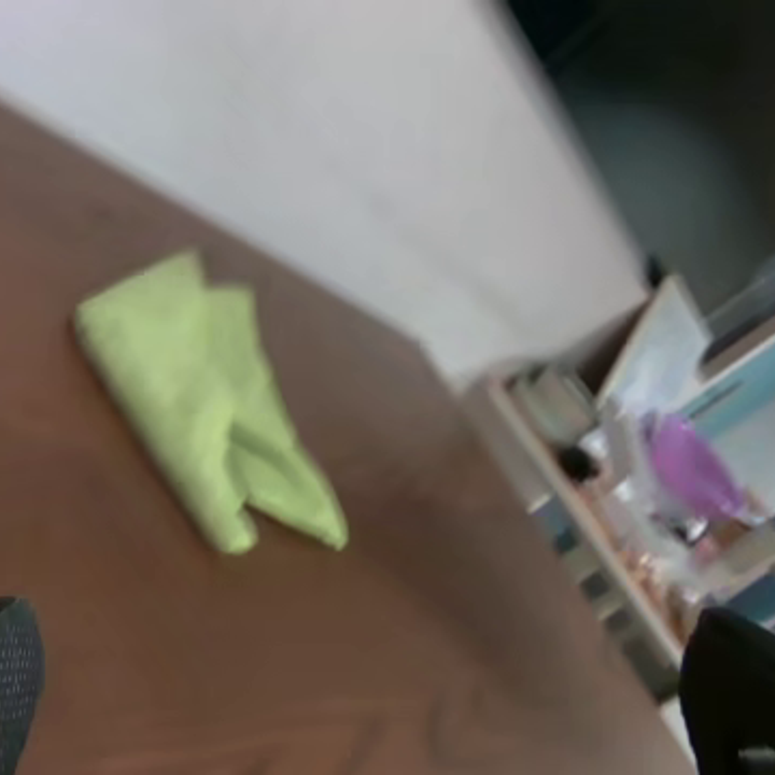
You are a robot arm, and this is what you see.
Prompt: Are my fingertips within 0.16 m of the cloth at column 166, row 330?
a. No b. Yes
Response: a. No

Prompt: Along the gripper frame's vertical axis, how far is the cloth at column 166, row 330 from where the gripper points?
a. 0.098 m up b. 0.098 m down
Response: b. 0.098 m down

